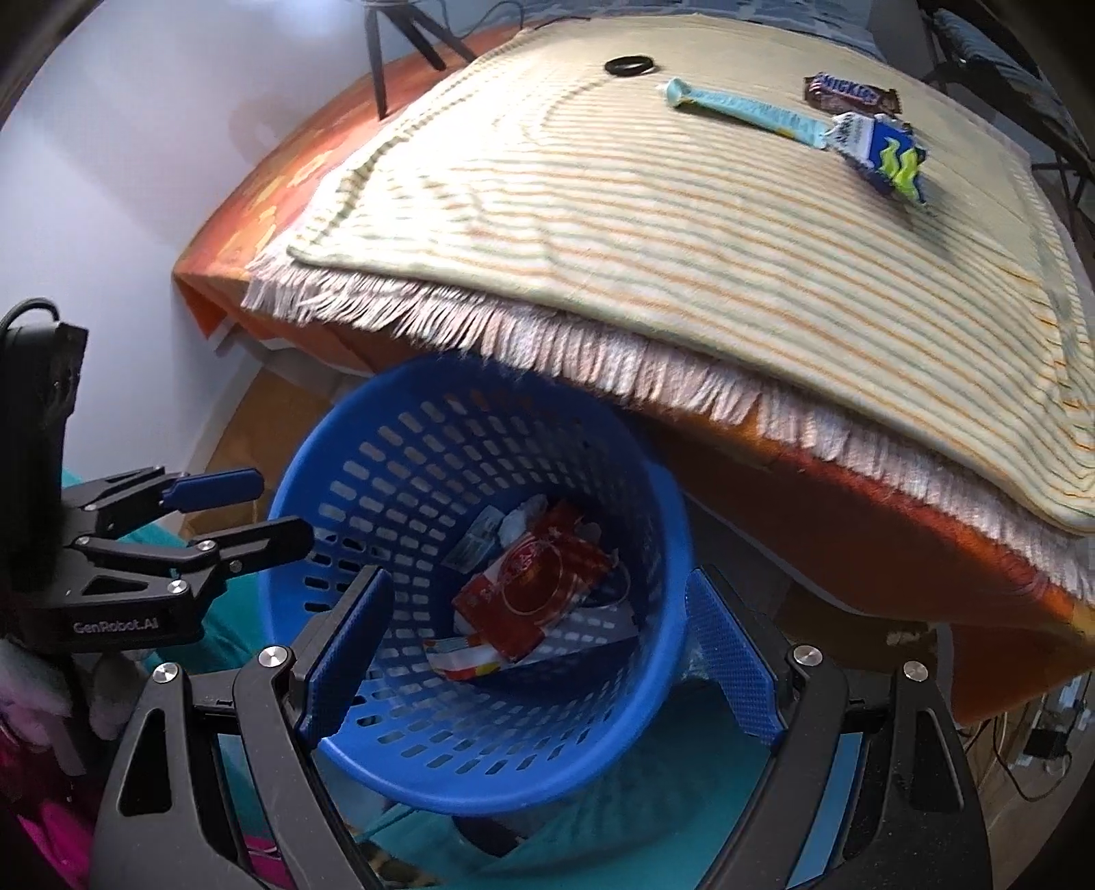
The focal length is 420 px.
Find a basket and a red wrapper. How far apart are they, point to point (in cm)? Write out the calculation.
Basket: pixel (443, 437), depth ≈ 30.0 cm
Red wrapper: pixel (514, 600), depth ≈ 35.3 cm
Difference in the image plane ≈ 14.9 cm
Depth difference = 35.3 - 30.0 = 5.3 cm
Total distance = √(difference in the image plane² + depth difference²) = √(14.9² + 5.3²) = 15.8 cm
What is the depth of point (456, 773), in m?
0.173
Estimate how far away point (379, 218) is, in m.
0.215
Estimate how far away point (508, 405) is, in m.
0.268
